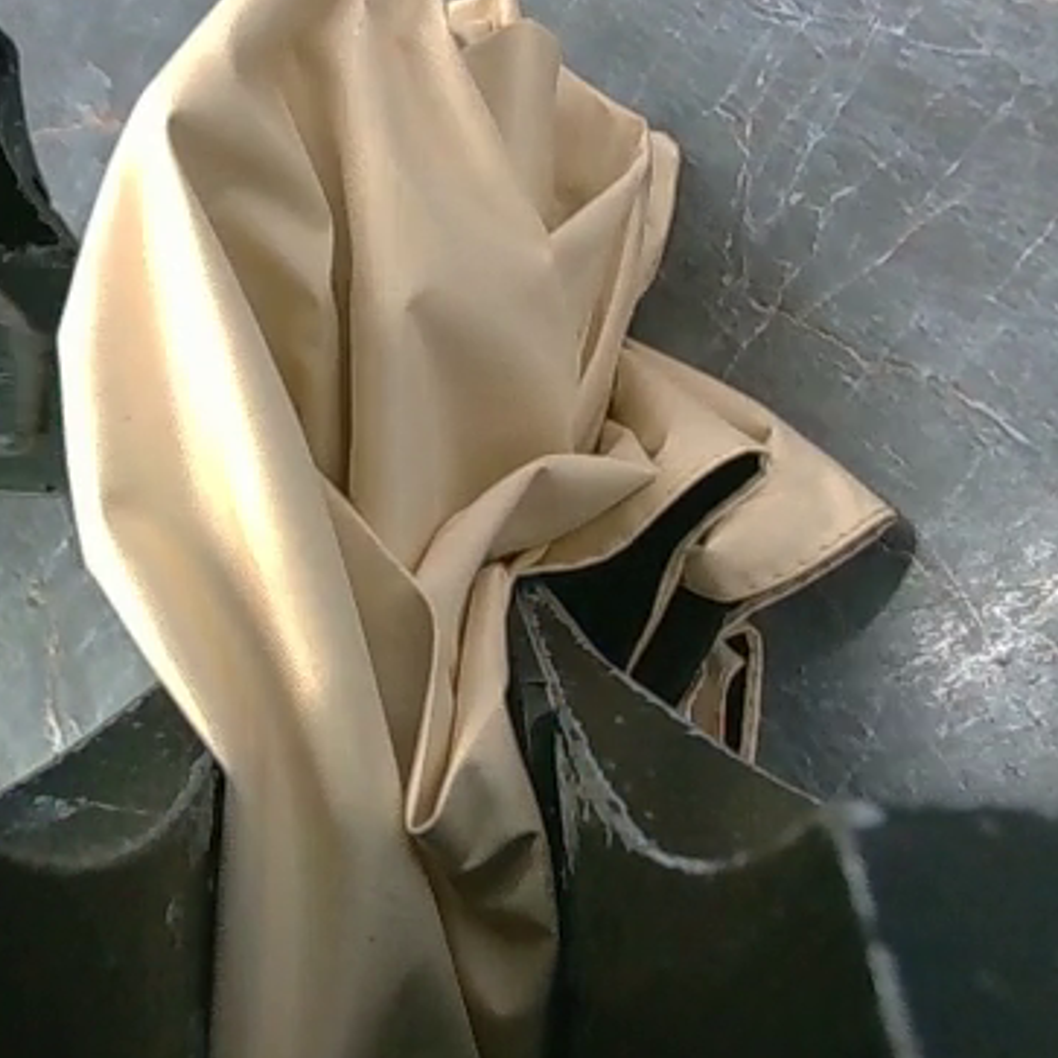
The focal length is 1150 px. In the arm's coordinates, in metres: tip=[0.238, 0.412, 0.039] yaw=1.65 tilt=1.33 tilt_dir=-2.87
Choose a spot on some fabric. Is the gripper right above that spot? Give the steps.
Fabric: pixel (359, 389)
Where the gripper would land: (534, 636)
Gap right in the picture ≈ 0.027 m, after correcting for the viewing angle (in raw pixels, the point is left of the landing spot)
Gap up in the picture ≈ 0.007 m
Picture right, in the arm's axes = (cos(yaw), sin(yaw)) = (cos(1.65), sin(1.65)) = (-0.079, 0.997)
Picture up, in the arm's axes = (-sin(yaw), cos(yaw)) = (-0.997, -0.079)
Move = gap right × picture right + gap up × picture up = 0.027 × (-0.079, 0.997) + 0.007 × (-0.997, -0.079) = (-0.009, 0.026) m
Goal = tip + move = (0.238, 0.412) + (-0.009, 0.026) = (0.229, 0.438) m
Length of the move = √((-0.009)² + 0.026²) = 0.028 m
Lined up (within 0.02 m)? 0.028 ≥ 0.02, so no
